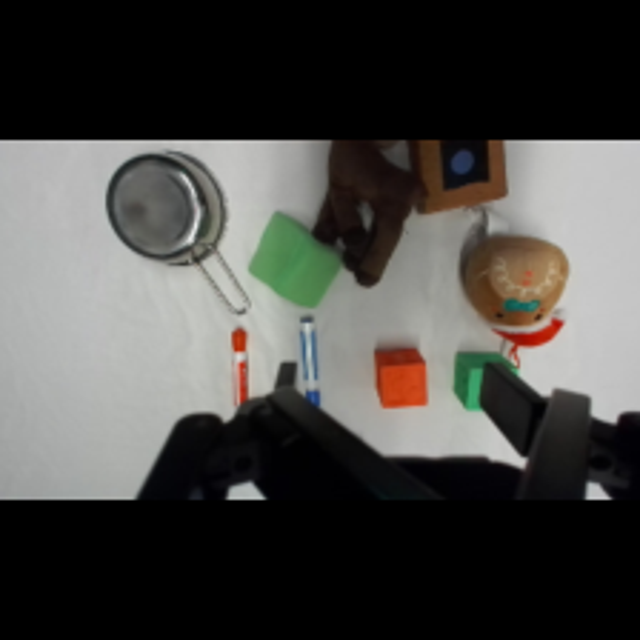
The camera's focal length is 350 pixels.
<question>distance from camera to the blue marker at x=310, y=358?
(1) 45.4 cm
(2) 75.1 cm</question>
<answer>1</answer>
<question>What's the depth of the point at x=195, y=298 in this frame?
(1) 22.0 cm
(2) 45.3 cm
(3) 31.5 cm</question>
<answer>2</answer>
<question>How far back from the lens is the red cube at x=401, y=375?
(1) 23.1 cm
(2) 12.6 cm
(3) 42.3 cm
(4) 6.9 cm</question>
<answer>3</answer>
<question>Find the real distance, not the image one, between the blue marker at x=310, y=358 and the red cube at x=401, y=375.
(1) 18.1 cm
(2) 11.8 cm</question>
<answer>2</answer>
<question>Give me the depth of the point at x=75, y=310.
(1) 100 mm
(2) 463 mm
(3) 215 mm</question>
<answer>2</answer>
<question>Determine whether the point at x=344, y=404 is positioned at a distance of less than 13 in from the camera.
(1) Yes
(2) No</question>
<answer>2</answer>
